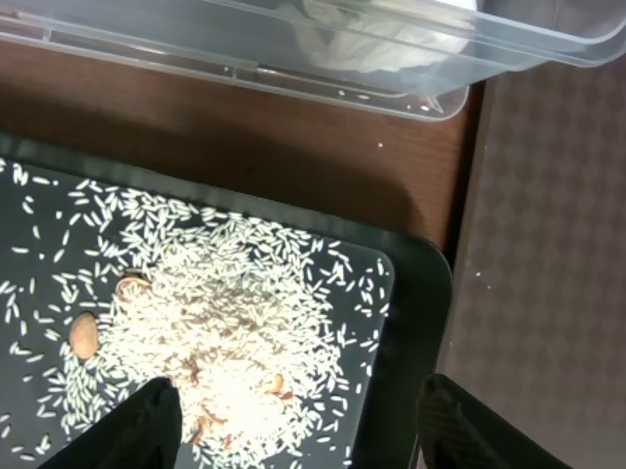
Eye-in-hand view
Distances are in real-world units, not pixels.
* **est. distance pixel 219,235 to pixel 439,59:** 0.123 m
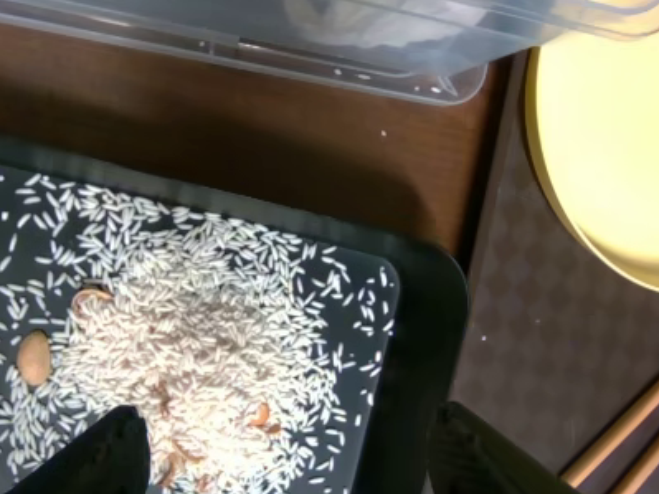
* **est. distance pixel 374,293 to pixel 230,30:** 0.126 m
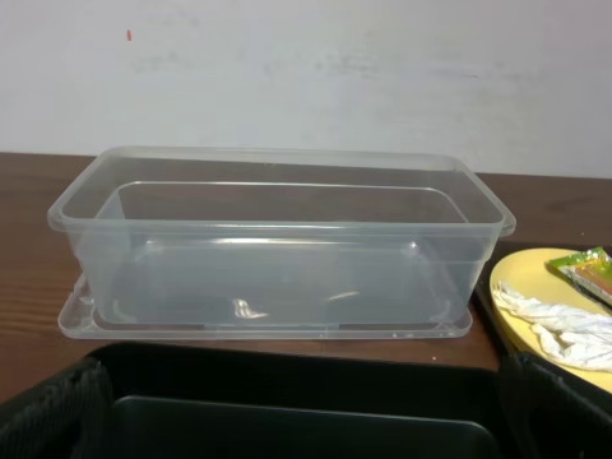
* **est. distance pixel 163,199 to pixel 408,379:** 0.261 m
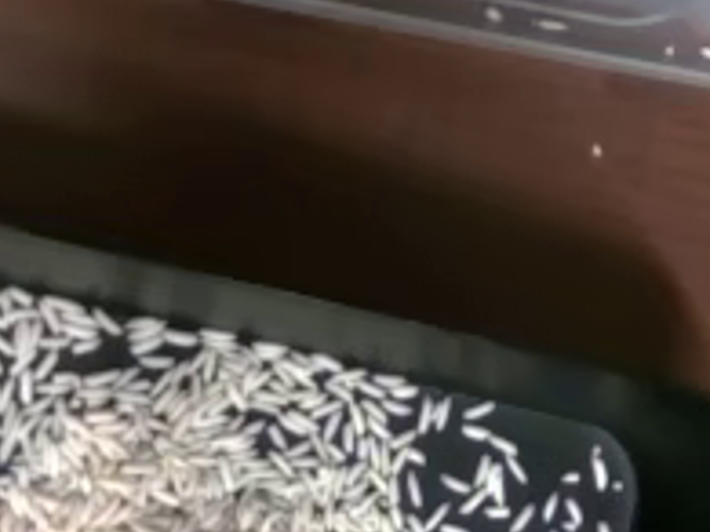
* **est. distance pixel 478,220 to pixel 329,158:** 0.032 m
